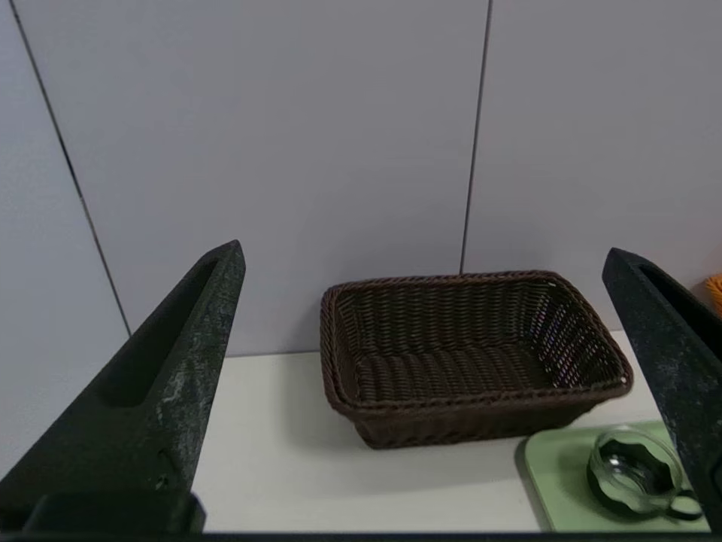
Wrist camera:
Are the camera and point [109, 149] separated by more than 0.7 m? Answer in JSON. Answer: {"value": false}
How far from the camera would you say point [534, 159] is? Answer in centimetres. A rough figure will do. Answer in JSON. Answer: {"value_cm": 51}
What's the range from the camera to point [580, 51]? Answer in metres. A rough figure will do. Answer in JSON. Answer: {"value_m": 0.46}
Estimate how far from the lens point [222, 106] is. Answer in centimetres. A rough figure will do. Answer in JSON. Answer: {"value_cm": 47}
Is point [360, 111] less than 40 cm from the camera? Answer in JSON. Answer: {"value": false}
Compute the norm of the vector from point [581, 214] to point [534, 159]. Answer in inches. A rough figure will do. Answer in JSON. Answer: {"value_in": 4}
